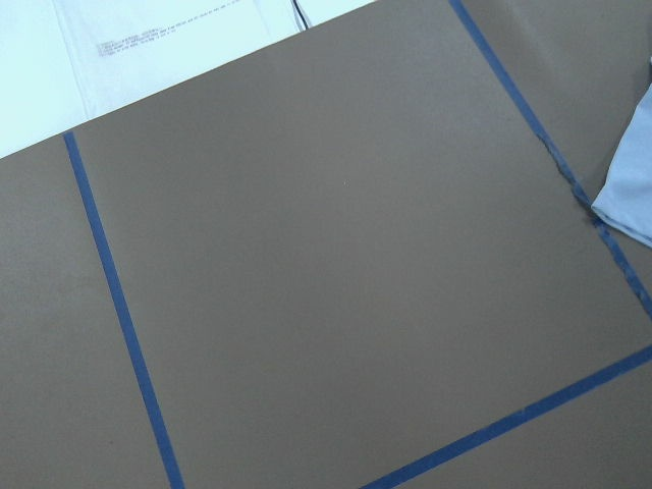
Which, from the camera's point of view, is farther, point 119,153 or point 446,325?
point 119,153

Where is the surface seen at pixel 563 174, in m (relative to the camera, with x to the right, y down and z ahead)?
(0.220, -0.067, 0.438)

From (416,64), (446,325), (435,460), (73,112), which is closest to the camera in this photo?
(435,460)

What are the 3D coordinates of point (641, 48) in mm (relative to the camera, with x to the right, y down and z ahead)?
(320, -202, 478)

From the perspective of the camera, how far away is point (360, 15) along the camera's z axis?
50.0cm

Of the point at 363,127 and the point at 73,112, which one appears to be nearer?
the point at 363,127

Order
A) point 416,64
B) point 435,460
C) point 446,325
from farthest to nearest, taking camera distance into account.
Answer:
point 416,64 → point 446,325 → point 435,460

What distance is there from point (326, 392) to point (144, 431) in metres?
0.150

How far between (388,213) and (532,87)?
197 millimetres

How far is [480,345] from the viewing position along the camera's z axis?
39.4 cm

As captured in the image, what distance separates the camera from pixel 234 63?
487 millimetres

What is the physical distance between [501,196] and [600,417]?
199 millimetres

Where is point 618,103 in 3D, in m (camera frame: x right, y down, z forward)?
(0.284, -0.140, 0.459)

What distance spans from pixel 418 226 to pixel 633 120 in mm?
236

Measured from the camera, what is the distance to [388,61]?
18.96 inches

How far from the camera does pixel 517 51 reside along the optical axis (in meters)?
0.481

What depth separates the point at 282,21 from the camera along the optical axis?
0.631 meters

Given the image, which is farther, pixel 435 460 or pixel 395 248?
pixel 395 248

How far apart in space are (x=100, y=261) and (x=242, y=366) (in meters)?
0.163

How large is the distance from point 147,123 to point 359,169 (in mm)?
215

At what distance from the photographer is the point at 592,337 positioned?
393 mm

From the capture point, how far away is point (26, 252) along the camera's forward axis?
43.2 cm

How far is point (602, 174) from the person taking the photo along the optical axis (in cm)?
43.7
